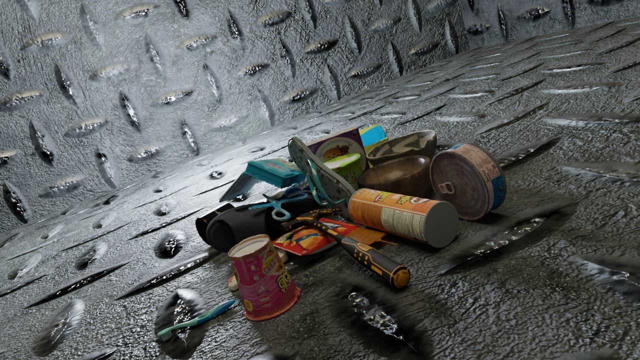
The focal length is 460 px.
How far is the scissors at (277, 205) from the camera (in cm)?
96.2
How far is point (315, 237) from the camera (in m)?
0.89
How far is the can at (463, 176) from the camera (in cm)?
78.6
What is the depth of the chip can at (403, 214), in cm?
81.8
